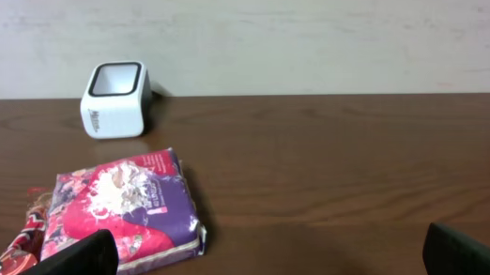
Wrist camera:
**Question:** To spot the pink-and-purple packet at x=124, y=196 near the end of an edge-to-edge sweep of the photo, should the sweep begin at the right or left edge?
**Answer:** right

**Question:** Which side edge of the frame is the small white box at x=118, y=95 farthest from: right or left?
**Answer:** right

